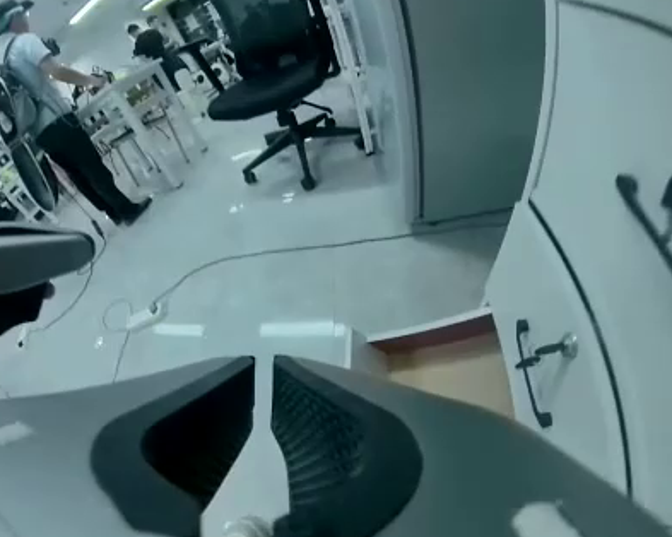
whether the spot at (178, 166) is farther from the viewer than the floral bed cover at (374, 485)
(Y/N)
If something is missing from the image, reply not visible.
not visible

Give the depth of the person at (43, 101) relative to the camera. Answer in m. Tell me briefly. If something is missing from the image, reply not visible.
The depth of the person at (43, 101) is 0.584m.

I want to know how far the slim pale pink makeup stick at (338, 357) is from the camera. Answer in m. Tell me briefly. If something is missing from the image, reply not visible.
not visible

